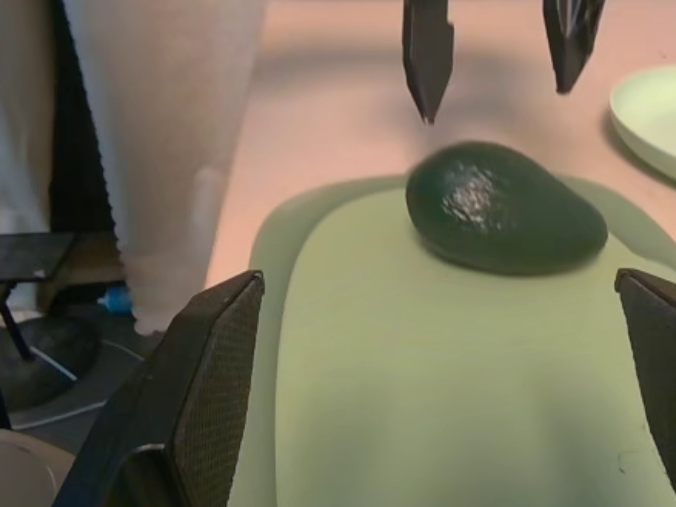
Set the gripper width for the avocado: how wide is it? Roughly is fine. Don't use digits. -> Fifty-eight millimetres.
What's the real length of the avocado, longest dimension? Roughly is fine. Don't use digits. -> Ninety-six millimetres.
What distance is the avocado from the camera at? Roughly is fine. Don't use digits. -> Two hundred seventy-one millimetres.
